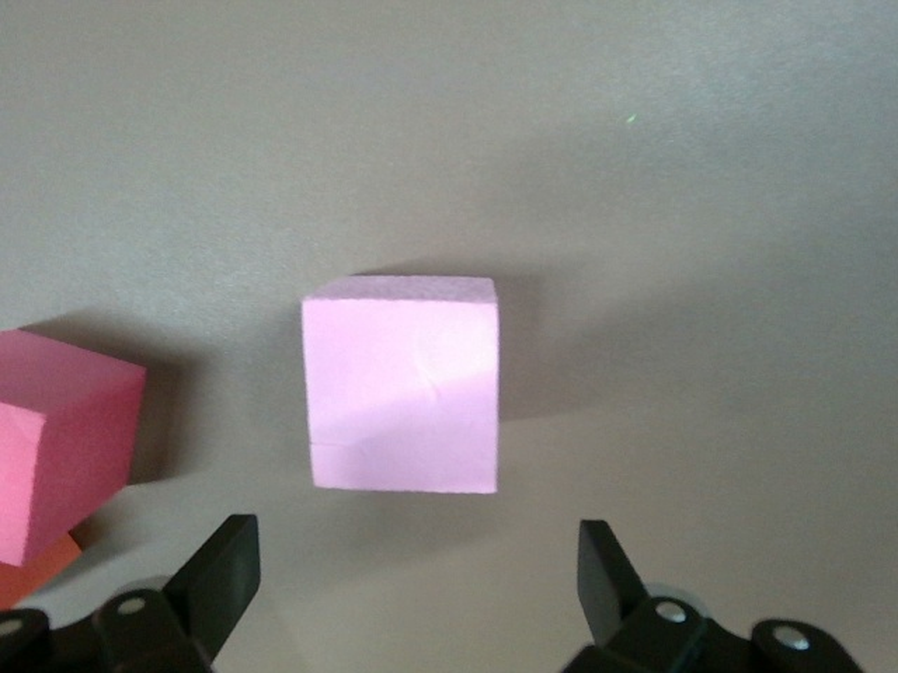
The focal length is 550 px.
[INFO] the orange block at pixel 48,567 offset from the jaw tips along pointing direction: 73 mm.
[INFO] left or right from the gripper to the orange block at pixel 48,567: Left.
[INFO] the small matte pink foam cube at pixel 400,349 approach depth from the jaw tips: 9 mm.
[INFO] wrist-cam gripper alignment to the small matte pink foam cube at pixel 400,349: Left by 6 mm, then up by 59 mm.
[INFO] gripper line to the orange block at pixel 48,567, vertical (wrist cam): Down by 45 mm.
